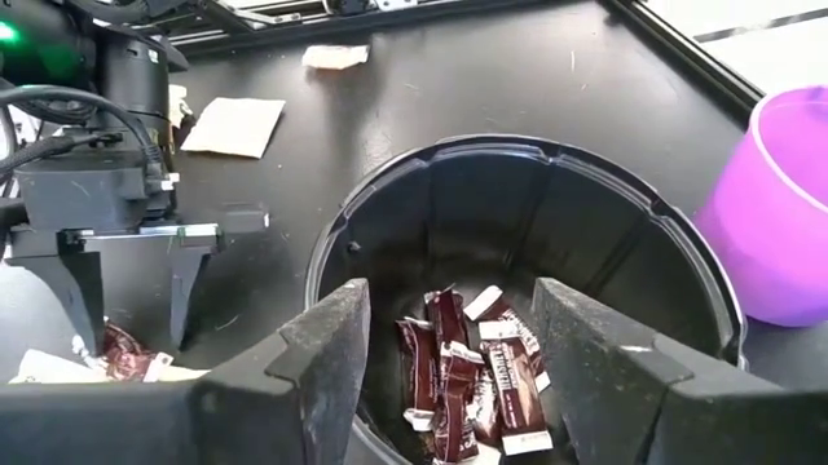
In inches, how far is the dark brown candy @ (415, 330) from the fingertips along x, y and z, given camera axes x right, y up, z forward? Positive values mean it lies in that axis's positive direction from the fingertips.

[-0.3, -1.9, 6.9]

